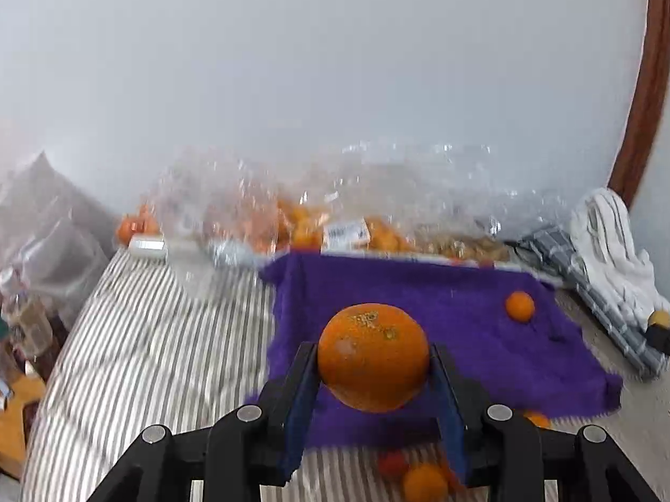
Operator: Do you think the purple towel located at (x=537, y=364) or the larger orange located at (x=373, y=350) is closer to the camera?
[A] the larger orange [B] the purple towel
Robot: A
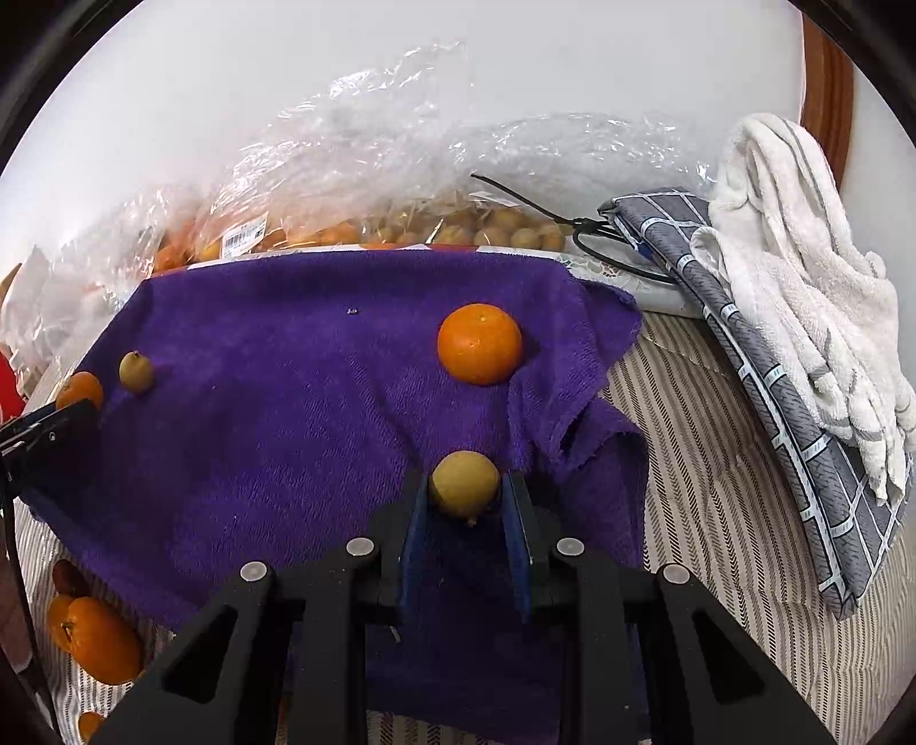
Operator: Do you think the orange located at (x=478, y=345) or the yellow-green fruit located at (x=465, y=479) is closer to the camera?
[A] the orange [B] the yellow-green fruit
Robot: B
